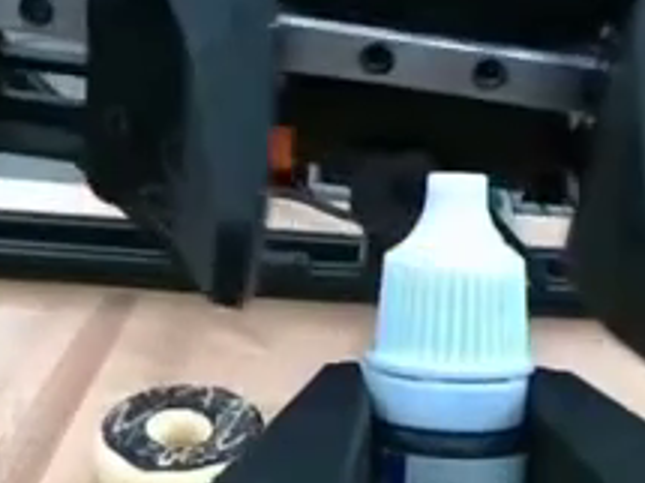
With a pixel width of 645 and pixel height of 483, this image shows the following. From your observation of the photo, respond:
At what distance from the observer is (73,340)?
584 millimetres

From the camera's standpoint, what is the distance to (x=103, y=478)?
436mm

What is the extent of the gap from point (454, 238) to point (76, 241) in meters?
0.602

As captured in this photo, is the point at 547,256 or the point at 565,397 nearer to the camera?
the point at 565,397

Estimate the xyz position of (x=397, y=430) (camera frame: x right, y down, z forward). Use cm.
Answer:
(0.8, 1.9, 9.7)

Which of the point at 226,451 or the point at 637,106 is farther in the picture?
the point at 226,451

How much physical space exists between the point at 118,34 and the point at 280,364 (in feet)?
1.371

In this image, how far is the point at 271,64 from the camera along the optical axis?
136 millimetres

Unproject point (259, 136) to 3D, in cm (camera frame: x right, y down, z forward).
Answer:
(-0.8, -1.3, 12.2)

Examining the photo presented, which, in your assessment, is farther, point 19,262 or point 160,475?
point 19,262

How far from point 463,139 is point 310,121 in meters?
0.030

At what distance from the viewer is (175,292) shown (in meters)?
0.648

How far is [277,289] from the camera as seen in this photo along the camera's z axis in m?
0.644

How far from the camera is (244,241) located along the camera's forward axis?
110 millimetres

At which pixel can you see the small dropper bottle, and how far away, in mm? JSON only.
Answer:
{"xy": [451, 454], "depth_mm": 95}

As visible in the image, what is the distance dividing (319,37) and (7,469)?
360mm

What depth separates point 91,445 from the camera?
19.20 inches

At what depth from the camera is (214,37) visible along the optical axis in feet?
0.463
